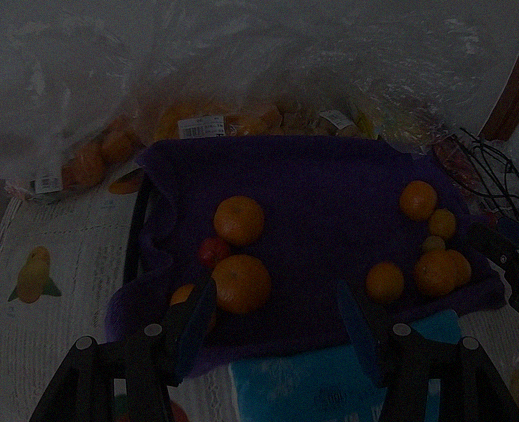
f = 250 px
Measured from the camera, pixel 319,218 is 9.2 inches away.
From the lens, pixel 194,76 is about 8.0 inches away.
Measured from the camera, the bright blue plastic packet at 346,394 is 3.7 inches away.
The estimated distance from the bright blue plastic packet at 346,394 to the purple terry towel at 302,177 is 8.4 inches.
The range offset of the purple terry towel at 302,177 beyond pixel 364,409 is 7.0 inches.
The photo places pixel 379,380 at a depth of 2.2 inches.
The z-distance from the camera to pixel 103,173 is 9.9 inches.
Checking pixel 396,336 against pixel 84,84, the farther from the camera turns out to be pixel 84,84.
